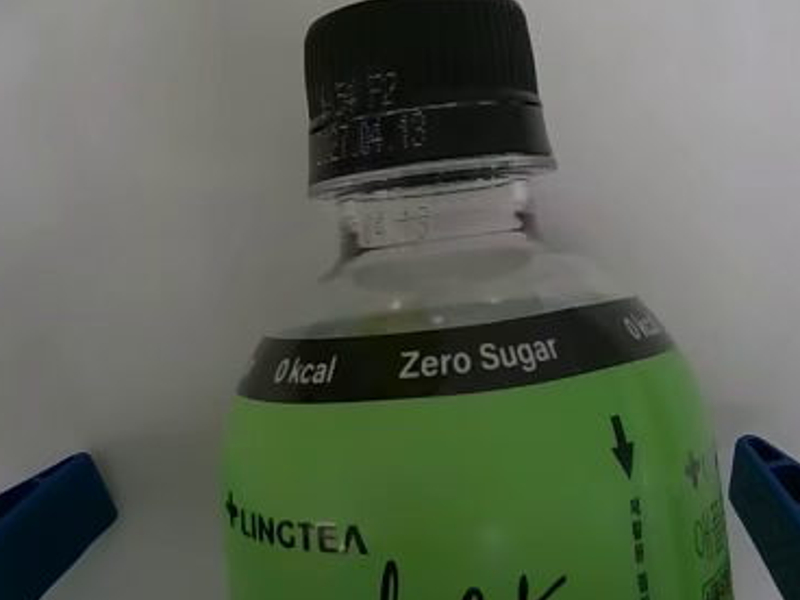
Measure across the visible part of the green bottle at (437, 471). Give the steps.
Real size ≈ 5.6 cm
Opposite edges: (225, 495), (711, 441)
Size in the image = √((711 − 225)² + (495 − 441)²) = 489 px
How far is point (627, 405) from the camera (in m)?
0.089
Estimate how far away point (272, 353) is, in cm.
10.1
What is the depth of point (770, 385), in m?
0.151
